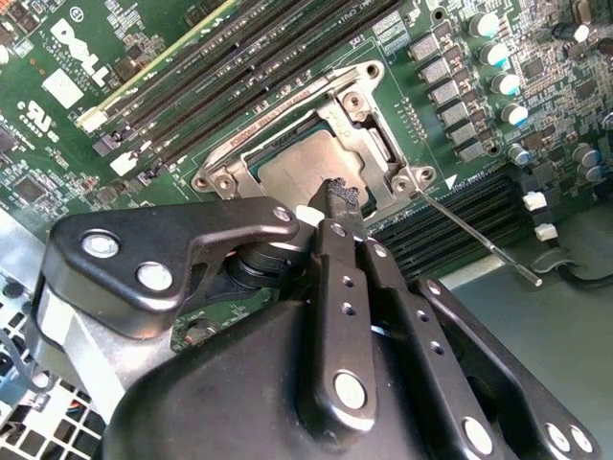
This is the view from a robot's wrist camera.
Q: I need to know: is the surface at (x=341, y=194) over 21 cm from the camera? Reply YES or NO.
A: NO
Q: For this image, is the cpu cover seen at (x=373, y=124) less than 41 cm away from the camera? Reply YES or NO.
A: YES
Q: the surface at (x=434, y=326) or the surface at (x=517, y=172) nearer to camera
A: The surface at (x=434, y=326)
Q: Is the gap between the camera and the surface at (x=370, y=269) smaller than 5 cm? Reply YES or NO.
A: NO
